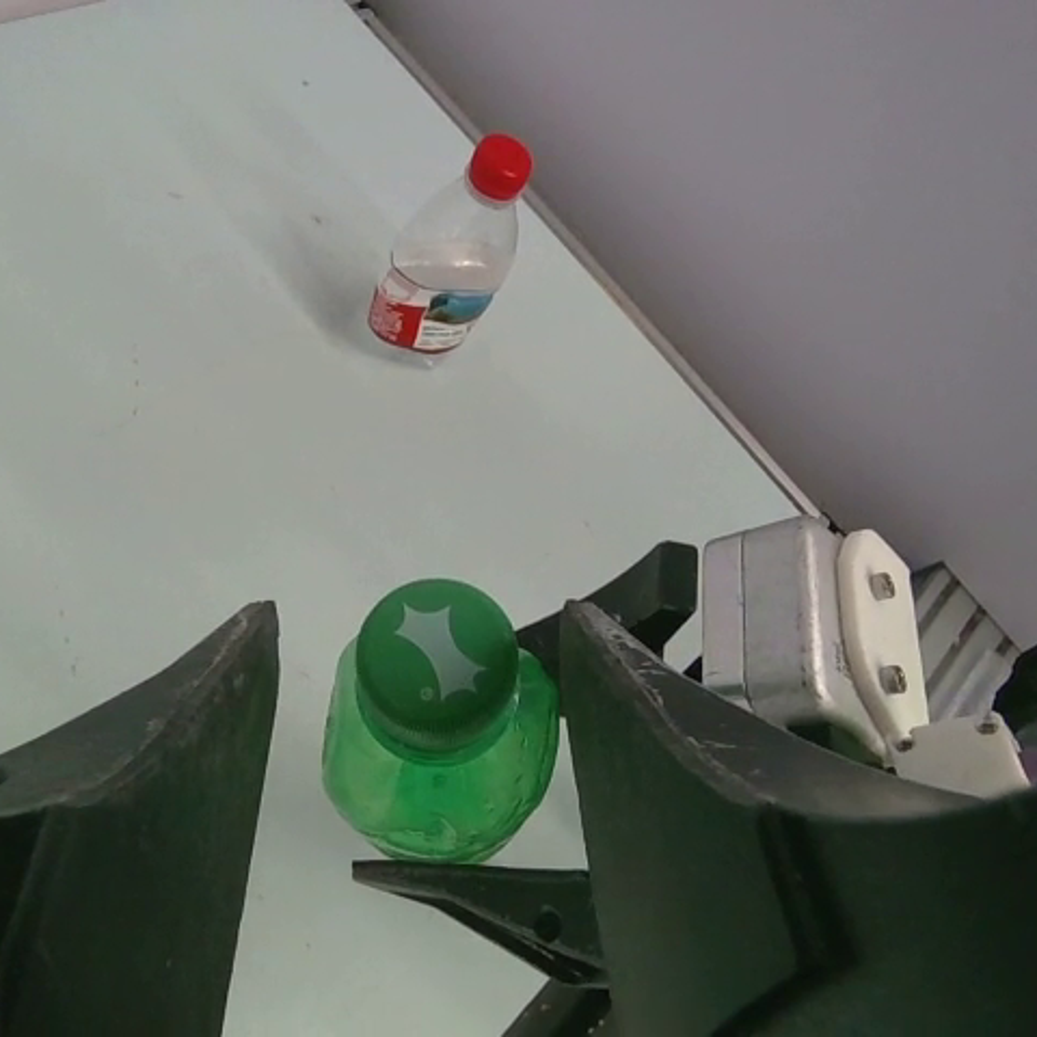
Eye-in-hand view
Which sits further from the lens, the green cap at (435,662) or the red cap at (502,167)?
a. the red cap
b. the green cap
a
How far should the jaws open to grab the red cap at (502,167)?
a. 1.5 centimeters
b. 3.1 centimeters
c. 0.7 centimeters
b
